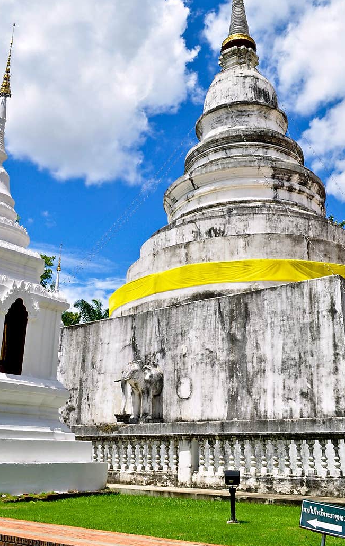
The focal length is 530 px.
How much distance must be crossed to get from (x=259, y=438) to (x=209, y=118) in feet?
54.5

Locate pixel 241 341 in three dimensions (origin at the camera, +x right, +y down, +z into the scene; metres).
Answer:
(1.83, 1.82, 13.78)

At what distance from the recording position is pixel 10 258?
1127 centimetres

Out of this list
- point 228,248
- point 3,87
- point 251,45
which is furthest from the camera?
point 251,45

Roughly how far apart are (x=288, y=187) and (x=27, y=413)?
12.7 m

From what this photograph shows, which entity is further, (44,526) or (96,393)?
(96,393)

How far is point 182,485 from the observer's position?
34.5 ft

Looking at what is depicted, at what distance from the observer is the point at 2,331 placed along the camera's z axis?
34.2ft

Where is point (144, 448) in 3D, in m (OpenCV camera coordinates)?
(-0.62, 3.88, 11.57)

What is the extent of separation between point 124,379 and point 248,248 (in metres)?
5.45

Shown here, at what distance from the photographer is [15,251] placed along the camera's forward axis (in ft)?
37.0

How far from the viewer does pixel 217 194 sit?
1967 cm

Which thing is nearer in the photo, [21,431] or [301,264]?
[21,431]

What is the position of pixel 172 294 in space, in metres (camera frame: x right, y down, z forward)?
(0.00, 0.68, 16.35)

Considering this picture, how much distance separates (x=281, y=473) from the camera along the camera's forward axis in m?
9.58

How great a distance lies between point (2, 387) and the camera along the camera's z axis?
9792 mm

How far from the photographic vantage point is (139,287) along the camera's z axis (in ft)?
57.4

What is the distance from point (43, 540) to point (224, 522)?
269cm

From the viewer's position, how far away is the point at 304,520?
468 cm

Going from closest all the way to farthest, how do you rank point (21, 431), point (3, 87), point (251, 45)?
1. point (21, 431)
2. point (3, 87)
3. point (251, 45)

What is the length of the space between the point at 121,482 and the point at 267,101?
1737 centimetres

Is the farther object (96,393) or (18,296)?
(96,393)

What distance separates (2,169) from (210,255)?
22.2 feet
